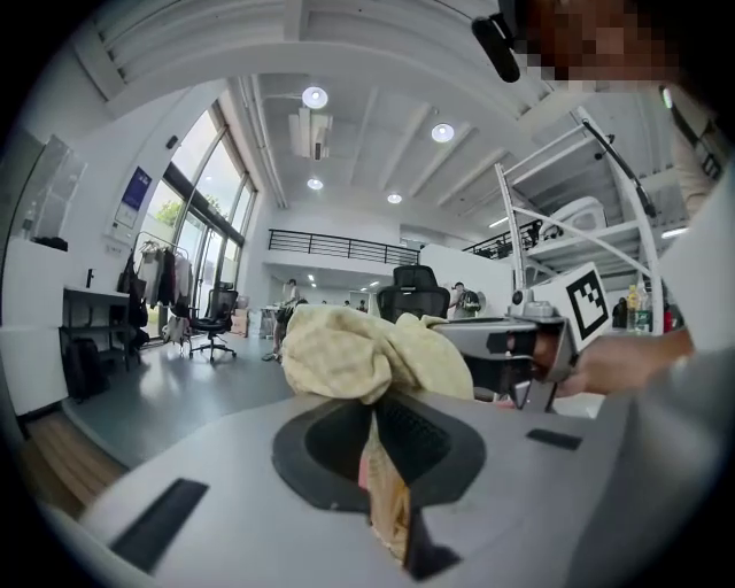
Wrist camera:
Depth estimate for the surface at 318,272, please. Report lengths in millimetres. About 6658 mm.
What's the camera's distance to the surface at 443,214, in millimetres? I'd say 7368 mm.
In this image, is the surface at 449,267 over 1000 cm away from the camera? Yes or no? No
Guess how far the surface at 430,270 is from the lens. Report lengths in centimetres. About 114.4 cm from the camera.
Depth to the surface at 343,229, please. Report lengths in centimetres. 650.7 cm.
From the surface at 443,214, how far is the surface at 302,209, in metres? My estimate is 6.250 m.
